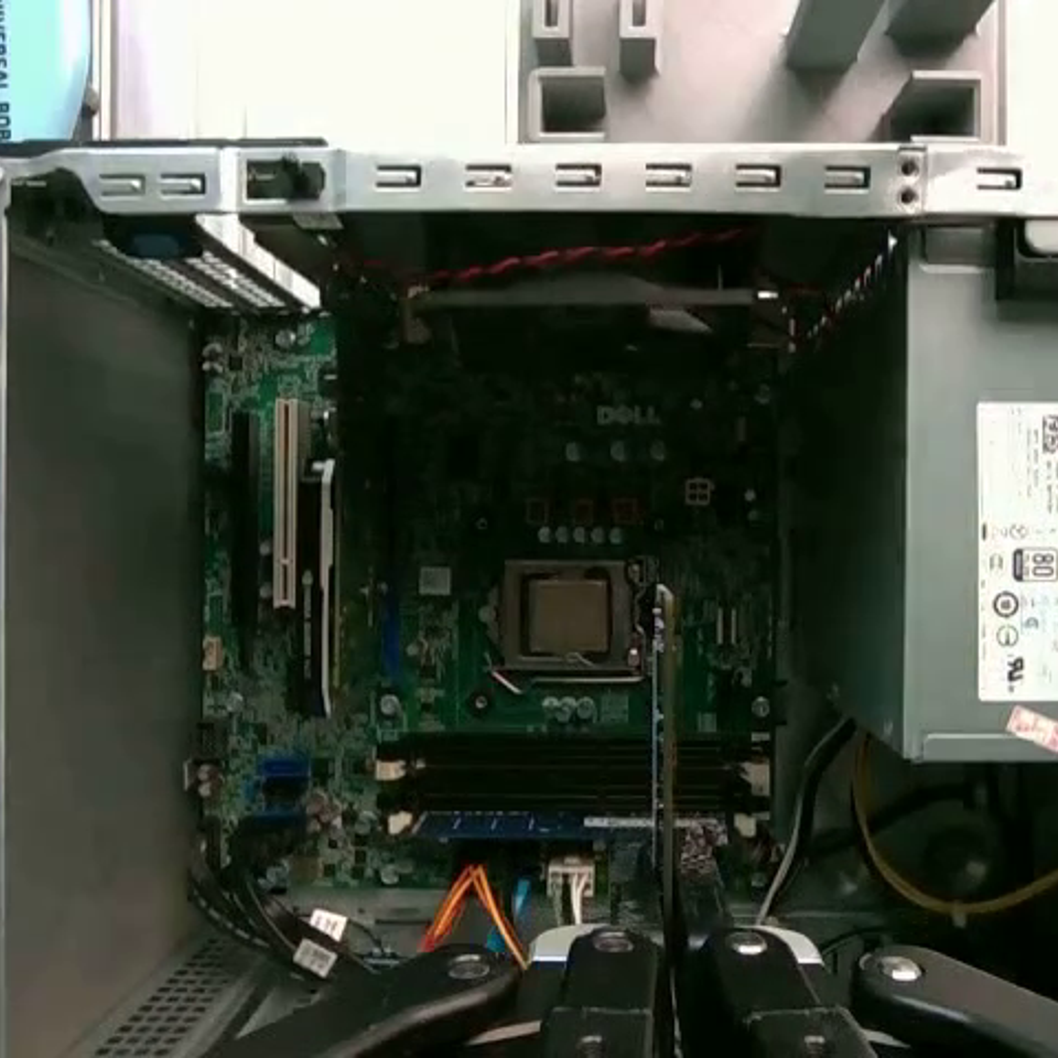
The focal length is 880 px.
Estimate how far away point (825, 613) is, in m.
0.32
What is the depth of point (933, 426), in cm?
22.7
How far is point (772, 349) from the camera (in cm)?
36.7
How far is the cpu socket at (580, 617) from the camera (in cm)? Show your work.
Physical span ≈ 5.5 cm
Endpoints: (501, 617), (633, 617)
Apparent span = 633 − 501 = 132 px
Depth = focal length × physical span ÷ apparent span = 880 × 5.5 ÷ 132 = 36.7 cm
